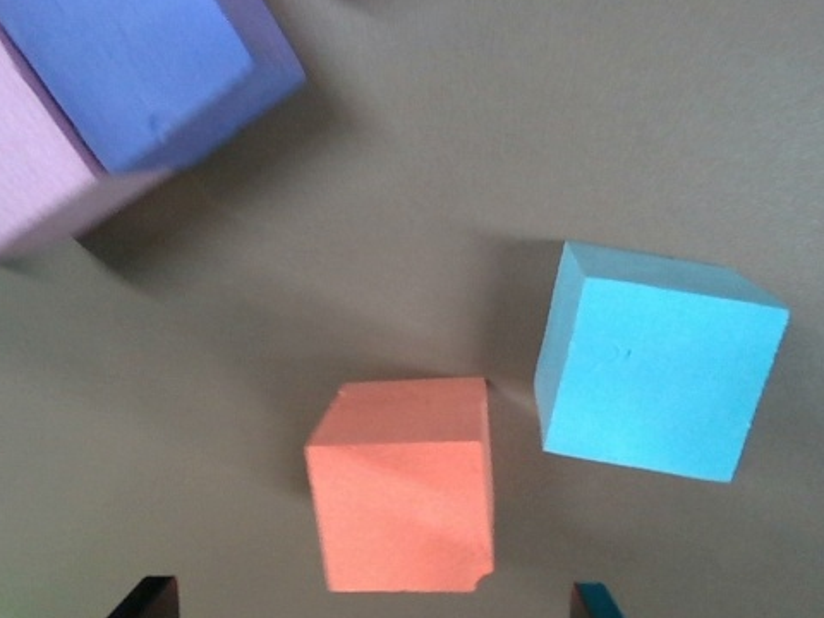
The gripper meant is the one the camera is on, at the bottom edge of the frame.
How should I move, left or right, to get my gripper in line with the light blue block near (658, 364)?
Right.
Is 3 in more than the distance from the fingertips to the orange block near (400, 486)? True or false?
True.
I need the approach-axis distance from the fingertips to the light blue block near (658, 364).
Approximately 4.2 cm.
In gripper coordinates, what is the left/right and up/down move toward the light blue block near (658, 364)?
8.3 cm right and 5.9 cm up.
